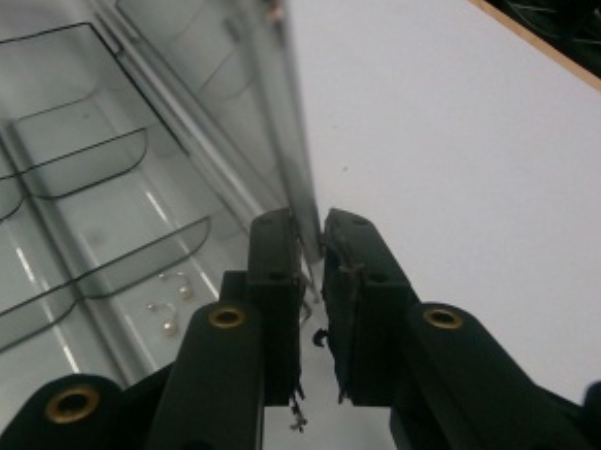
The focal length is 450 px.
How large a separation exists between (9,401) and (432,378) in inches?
6.16

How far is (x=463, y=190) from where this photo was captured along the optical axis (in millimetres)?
262

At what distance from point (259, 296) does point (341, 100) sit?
9.11 inches

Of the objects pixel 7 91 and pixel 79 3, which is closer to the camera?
pixel 7 91

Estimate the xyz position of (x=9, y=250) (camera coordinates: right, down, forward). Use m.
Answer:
(-0.125, 0.011, 0.182)

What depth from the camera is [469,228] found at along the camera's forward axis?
24.7cm

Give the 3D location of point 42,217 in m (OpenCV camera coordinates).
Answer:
(-0.117, -0.003, 0.194)

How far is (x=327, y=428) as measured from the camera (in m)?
0.172

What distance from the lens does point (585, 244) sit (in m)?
0.258

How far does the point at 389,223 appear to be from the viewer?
9.31 inches

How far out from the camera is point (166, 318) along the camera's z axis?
0.181 meters

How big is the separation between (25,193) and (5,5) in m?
0.163

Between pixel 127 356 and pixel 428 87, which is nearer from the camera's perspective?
pixel 127 356

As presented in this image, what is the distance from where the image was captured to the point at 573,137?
0.314 m

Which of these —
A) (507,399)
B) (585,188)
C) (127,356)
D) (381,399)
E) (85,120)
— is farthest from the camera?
(585,188)

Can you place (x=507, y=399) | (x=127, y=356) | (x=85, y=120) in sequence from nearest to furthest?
1. (x=507, y=399)
2. (x=127, y=356)
3. (x=85, y=120)

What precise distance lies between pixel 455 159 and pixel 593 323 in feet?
0.363

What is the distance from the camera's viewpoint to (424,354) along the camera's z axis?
6.6cm

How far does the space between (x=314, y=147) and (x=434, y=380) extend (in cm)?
20.6

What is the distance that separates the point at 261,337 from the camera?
68 mm

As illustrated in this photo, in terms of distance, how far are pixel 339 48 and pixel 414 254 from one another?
0.551ft

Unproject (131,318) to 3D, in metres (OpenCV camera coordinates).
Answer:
(-0.069, 0.038, 0.178)

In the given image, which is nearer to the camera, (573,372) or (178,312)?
(178,312)
